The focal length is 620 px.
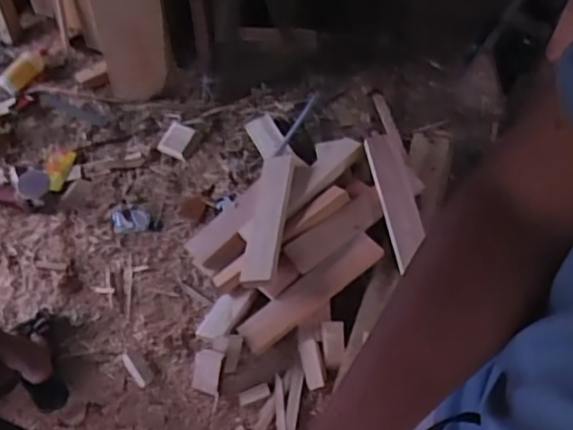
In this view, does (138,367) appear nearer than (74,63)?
Yes

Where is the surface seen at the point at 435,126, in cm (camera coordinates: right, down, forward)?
(42.6, -24.4, 178.8)

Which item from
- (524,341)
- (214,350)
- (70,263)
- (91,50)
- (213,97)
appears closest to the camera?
(524,341)

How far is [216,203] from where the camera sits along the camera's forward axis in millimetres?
1758

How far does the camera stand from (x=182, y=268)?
1666mm

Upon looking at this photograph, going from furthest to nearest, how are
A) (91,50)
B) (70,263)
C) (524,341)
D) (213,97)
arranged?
(91,50)
(213,97)
(70,263)
(524,341)

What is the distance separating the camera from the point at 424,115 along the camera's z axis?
1854 millimetres

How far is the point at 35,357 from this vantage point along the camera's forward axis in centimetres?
138.0

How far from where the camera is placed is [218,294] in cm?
158.7

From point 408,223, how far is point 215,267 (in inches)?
19.91

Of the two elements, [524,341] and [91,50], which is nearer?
[524,341]

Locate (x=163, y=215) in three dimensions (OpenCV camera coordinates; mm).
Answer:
(-340, 9, 1766)

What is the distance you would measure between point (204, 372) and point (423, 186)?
0.713 m

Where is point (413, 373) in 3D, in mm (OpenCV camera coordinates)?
(87, 109, 414)

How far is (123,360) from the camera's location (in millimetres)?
1532

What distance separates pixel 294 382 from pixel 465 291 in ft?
3.592

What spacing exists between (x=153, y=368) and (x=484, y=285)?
4.085 feet

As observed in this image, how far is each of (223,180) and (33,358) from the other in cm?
70.1

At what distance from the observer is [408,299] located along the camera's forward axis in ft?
1.386

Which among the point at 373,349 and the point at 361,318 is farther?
the point at 361,318

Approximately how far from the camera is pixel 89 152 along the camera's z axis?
1.919 m

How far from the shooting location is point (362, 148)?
1.664 meters

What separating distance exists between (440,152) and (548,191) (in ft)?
4.414
